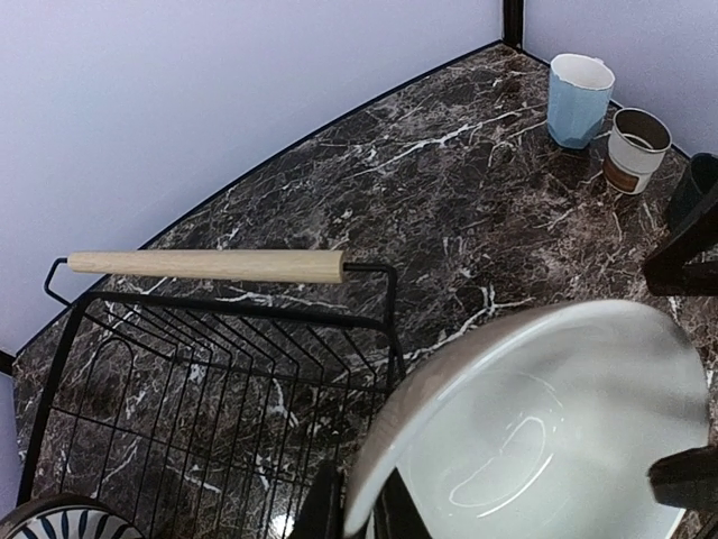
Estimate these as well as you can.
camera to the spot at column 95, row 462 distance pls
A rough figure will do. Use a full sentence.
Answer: The camera is separated from the spot at column 95, row 462 by 38 cm.
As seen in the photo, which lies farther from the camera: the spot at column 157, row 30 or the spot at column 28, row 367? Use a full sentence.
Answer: Of the spot at column 157, row 30 and the spot at column 28, row 367, the more remote from the camera is the spot at column 28, row 367.
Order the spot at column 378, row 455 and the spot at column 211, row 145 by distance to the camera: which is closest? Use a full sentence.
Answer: From the camera's viewpoint, the closer of the spot at column 378, row 455 and the spot at column 211, row 145 is the spot at column 378, row 455.
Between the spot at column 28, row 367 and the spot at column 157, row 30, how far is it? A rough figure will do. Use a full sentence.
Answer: The estimated distance from the spot at column 28, row 367 to the spot at column 157, row 30 is 58 cm.
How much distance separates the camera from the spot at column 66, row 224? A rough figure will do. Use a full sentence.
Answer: Relative to the camera, the spot at column 66, row 224 sits at a depth of 47 cm.
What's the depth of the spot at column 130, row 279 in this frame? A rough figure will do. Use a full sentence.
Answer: The spot at column 130, row 279 lies at roughly 52 cm from the camera.
